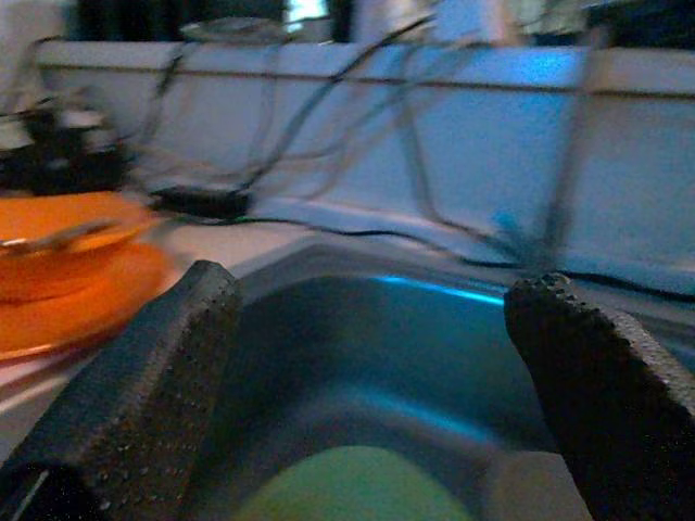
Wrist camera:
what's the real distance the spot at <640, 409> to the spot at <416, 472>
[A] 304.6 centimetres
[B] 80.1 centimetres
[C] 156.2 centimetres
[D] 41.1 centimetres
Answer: [D] 41.1 centimetres
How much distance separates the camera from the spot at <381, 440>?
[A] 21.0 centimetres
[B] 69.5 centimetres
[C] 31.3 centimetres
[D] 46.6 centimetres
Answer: [D] 46.6 centimetres
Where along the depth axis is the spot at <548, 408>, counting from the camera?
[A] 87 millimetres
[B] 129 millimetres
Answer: [A] 87 millimetres
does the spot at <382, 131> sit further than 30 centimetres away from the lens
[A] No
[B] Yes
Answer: [B] Yes
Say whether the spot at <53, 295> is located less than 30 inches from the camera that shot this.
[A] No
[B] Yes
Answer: [B] Yes
